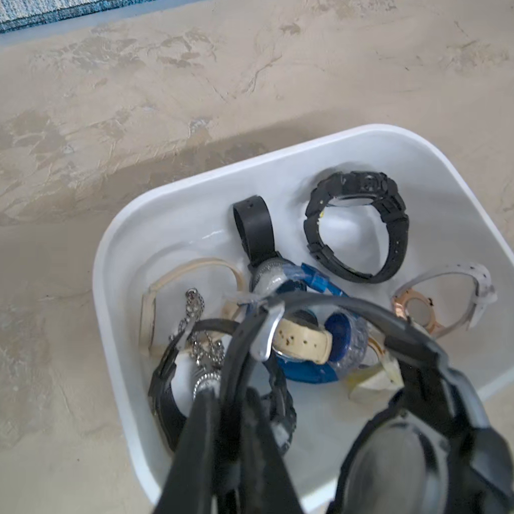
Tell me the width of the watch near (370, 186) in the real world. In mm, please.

Approximately 76mm.

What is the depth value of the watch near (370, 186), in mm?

Looks like 230mm.

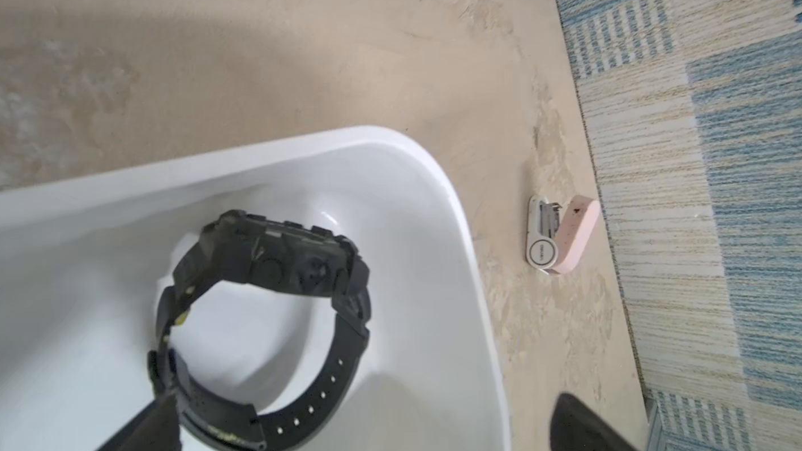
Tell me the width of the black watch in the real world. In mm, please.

Approximately 78mm.

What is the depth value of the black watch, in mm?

Looks like 117mm.

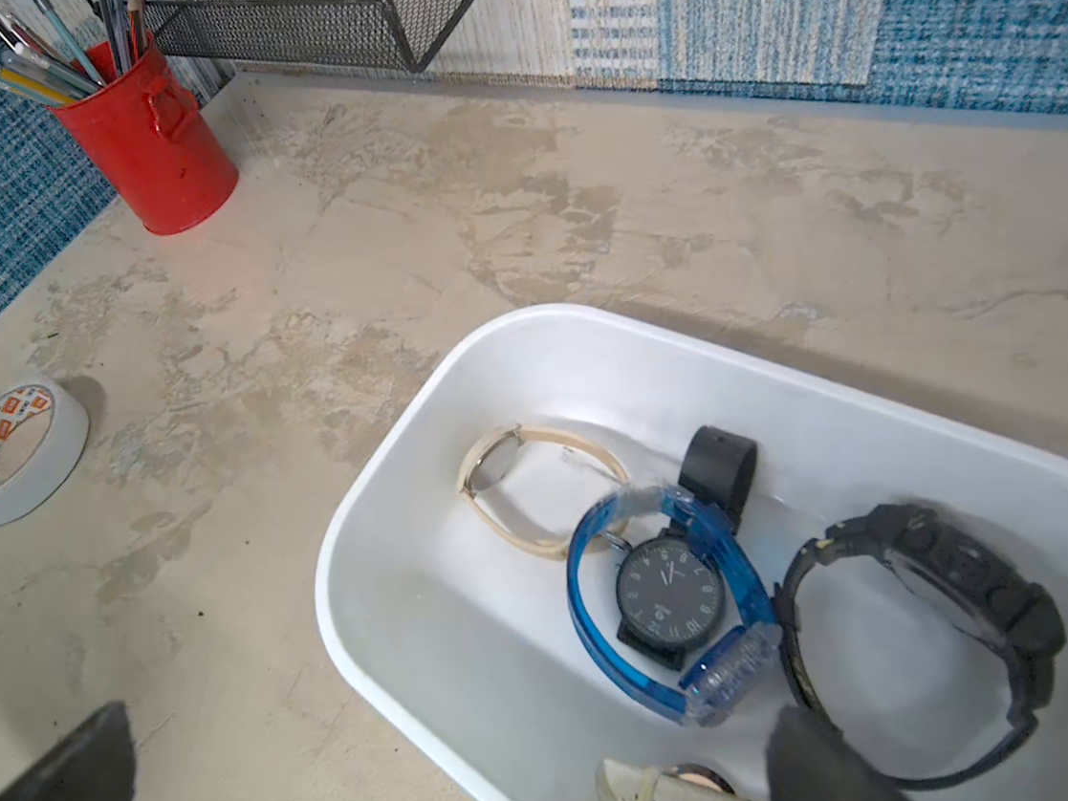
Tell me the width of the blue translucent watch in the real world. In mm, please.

Approximately 66mm.

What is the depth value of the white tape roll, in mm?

Looks like 396mm.

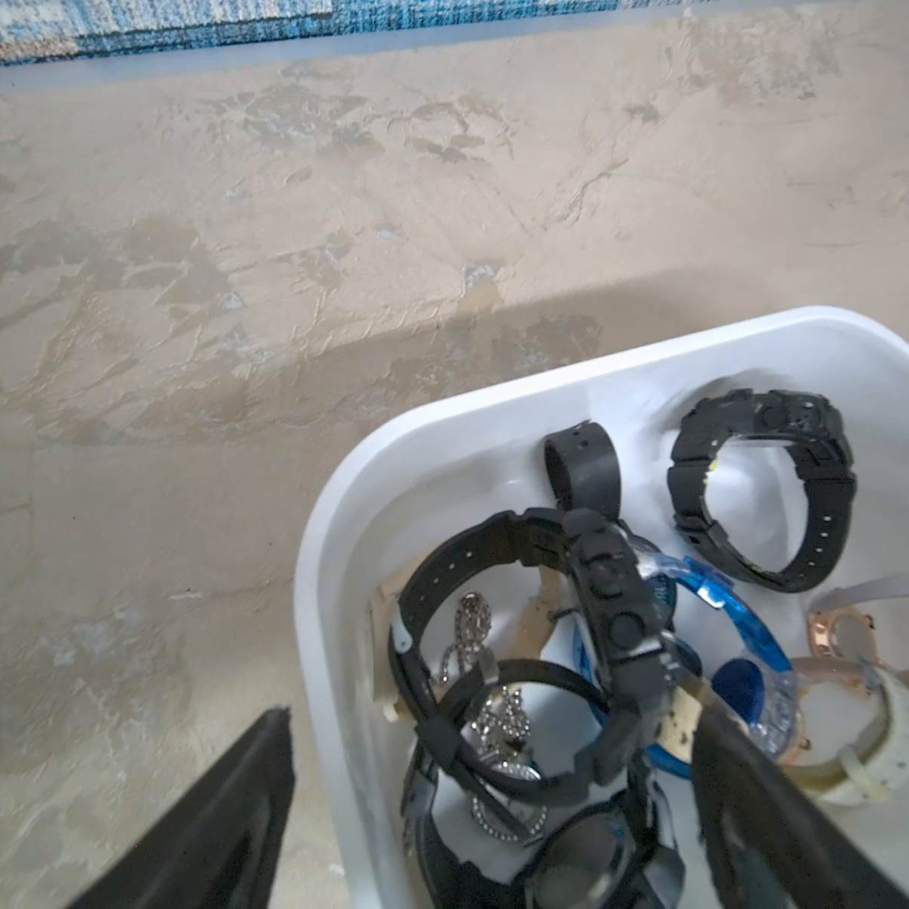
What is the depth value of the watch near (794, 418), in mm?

Looks like 191mm.

